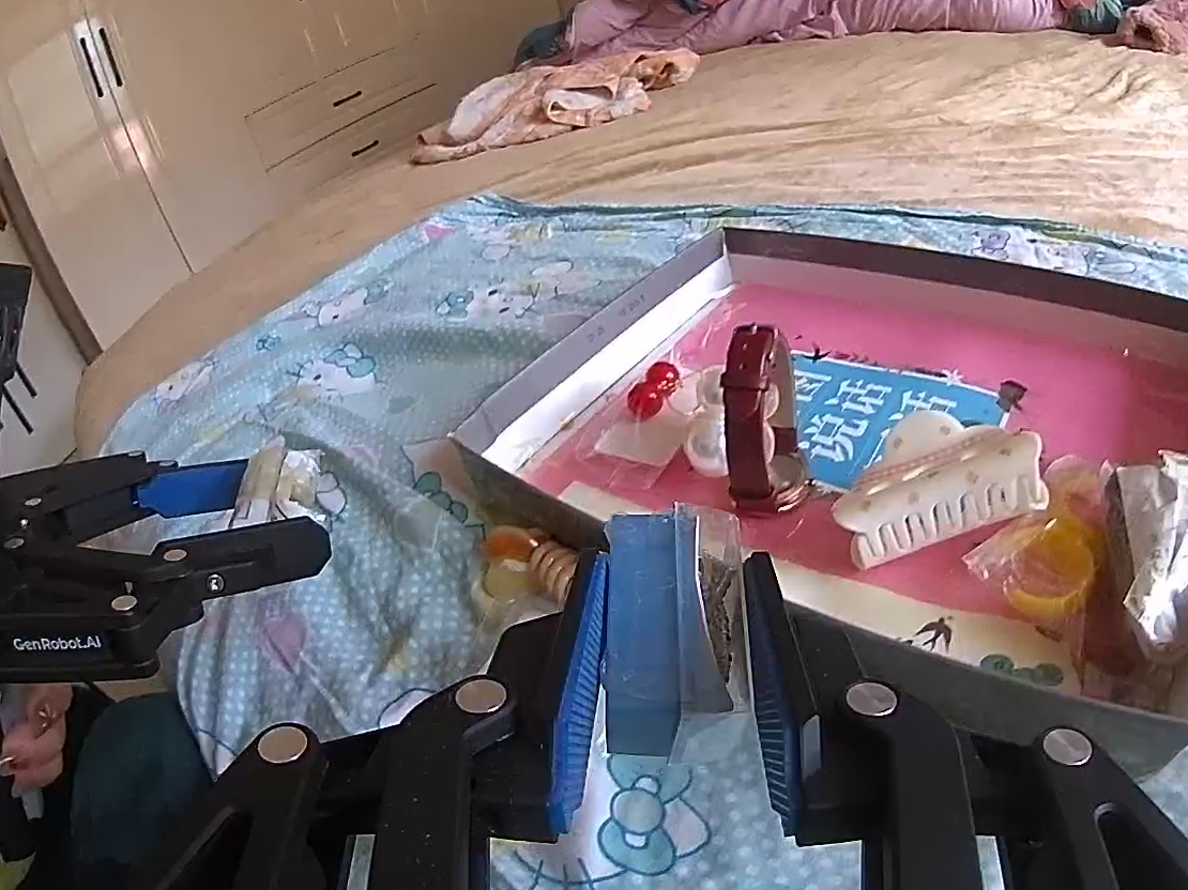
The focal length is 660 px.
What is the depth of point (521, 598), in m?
0.250
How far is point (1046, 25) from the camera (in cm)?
106.8
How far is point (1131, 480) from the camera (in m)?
0.184
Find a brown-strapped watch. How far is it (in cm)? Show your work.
Pixel: (765, 481)
Edges: (757, 325), (772, 512)
Span in the image = sqrt((772 - 757)^2 + (512 - 325)^2) = 188 px
Physical span ≈ 6.9 cm
Depth = focal length * physical span / span in the image = 660 * 6.9 / 188 = 24.2 cm
